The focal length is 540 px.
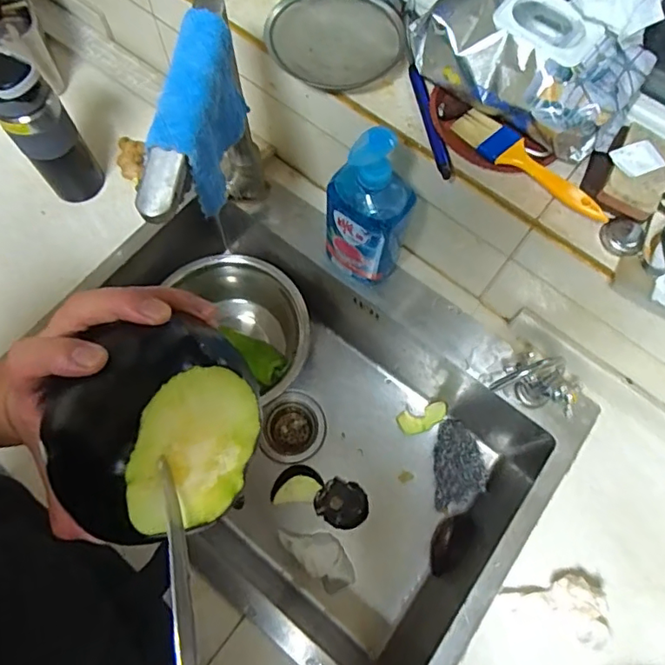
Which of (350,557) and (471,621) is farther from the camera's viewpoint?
(350,557)

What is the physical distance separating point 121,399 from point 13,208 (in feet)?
2.189

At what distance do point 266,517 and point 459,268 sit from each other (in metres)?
0.480

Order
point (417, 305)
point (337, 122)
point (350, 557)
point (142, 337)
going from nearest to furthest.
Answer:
point (142, 337) < point (337, 122) < point (417, 305) < point (350, 557)

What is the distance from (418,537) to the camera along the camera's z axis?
840mm

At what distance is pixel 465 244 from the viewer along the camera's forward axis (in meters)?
0.761

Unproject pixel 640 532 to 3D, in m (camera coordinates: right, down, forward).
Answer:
(0.371, 0.238, 0.674)

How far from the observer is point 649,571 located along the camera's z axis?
0.660 metres

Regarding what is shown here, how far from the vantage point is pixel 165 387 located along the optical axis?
25.7 centimetres

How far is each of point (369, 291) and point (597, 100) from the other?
370mm

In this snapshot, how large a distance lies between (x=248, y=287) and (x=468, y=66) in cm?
51.7

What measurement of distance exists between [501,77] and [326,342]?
1.754 feet

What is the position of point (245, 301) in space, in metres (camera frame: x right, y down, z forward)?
(-0.151, -0.058, 0.937)

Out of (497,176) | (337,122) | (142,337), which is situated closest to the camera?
(142,337)

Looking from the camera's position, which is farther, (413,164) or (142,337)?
(413,164)

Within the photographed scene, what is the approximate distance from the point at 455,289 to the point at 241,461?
534mm

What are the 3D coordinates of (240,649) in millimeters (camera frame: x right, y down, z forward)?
(-100, 340, 619)

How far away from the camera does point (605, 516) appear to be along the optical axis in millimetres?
682

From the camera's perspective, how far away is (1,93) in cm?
58.8

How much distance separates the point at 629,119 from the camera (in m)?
0.575

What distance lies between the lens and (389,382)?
92.1 centimetres

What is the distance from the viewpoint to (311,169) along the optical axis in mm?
826

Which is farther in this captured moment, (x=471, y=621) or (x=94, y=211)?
(x=94, y=211)
